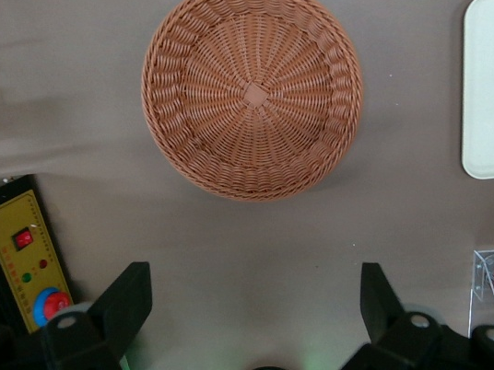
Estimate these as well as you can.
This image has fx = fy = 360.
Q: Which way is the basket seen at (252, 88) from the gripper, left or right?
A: Left
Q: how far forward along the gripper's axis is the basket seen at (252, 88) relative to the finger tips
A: 362 millimetres
